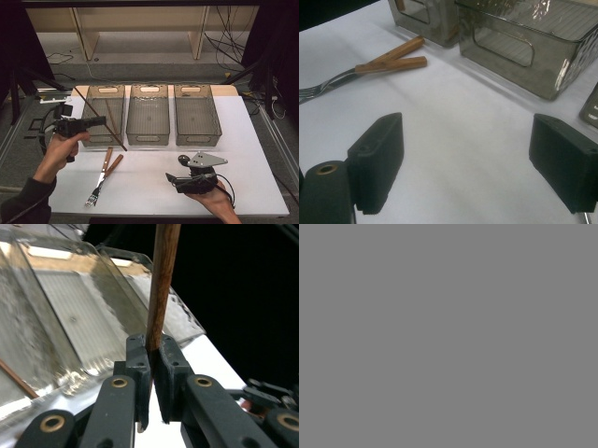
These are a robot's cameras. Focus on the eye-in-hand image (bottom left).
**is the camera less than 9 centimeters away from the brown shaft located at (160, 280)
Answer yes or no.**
Yes

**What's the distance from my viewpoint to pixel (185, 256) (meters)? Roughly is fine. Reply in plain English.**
Looking through the camera, pixel (185, 256) is about 1.25 meters away.

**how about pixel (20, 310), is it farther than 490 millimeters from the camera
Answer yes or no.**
No

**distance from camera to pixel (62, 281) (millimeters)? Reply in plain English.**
Pixel (62, 281) is at a depth of 398 millimeters.

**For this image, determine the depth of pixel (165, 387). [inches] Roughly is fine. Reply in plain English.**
The depth of pixel (165, 387) is 3 inches.

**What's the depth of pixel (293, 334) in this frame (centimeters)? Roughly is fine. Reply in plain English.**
Measured from the camera, pixel (293, 334) is 102 centimeters away.

